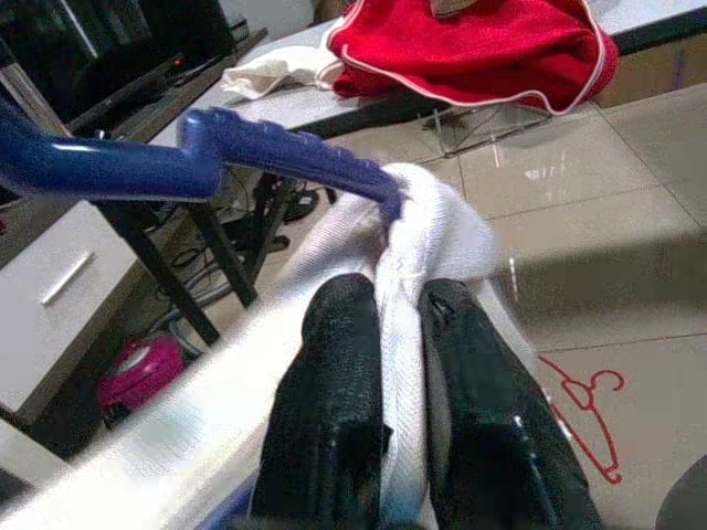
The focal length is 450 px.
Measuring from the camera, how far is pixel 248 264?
750 mm

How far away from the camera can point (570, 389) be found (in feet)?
2.975

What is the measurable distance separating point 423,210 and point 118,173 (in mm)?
64

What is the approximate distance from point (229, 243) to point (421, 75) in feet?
1.279

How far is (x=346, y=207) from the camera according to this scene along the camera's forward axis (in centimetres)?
11.0

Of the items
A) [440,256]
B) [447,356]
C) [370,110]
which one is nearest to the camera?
[447,356]

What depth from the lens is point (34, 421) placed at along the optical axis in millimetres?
839

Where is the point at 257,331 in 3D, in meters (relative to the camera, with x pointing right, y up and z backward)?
(-0.024, -0.016, -0.109)

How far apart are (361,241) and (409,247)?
0.014 m

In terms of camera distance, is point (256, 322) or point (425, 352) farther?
point (256, 322)

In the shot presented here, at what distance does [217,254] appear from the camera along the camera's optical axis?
68.6cm

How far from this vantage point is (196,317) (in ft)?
2.172

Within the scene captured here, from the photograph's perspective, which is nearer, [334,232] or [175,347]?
[334,232]

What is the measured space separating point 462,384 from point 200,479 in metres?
0.065

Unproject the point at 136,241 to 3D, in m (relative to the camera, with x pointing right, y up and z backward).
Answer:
(-0.285, 0.033, -0.577)

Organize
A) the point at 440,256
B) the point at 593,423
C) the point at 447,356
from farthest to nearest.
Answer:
the point at 593,423 > the point at 440,256 > the point at 447,356

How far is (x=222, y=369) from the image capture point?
0.351 feet

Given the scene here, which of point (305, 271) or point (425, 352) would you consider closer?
point (425, 352)

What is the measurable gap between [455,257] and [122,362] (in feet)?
3.573

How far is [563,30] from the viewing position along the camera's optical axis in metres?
0.396

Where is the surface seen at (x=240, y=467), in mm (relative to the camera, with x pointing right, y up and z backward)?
(-25, -43, -95)

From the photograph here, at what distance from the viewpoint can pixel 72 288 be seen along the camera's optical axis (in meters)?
0.953
